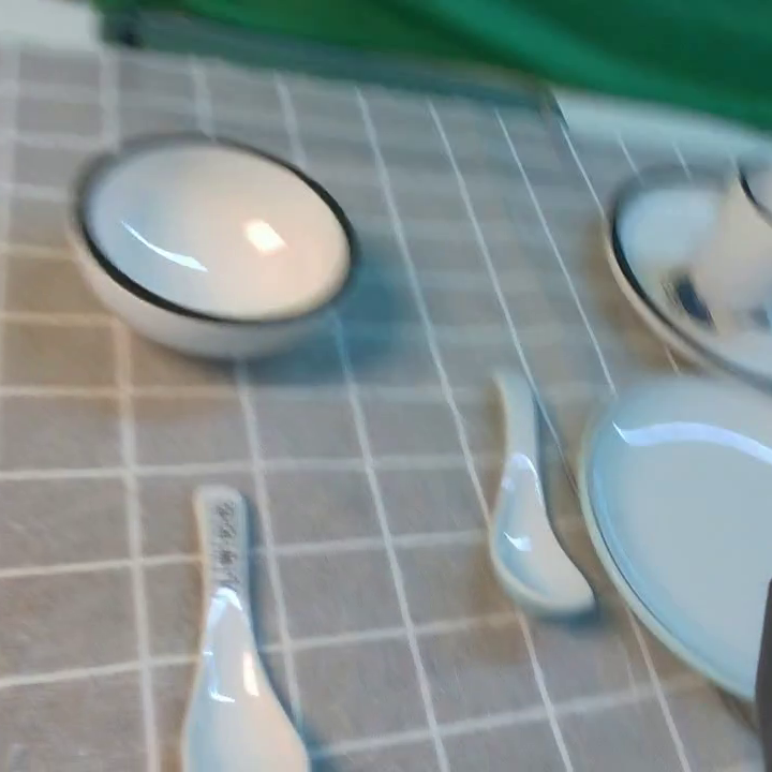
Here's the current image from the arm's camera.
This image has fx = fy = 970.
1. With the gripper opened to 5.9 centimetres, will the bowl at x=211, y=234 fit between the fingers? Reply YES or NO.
NO.
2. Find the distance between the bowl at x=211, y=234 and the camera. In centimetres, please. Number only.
43.5
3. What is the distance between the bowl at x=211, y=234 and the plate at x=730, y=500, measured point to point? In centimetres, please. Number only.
27.5
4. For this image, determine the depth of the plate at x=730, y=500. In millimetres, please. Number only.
473
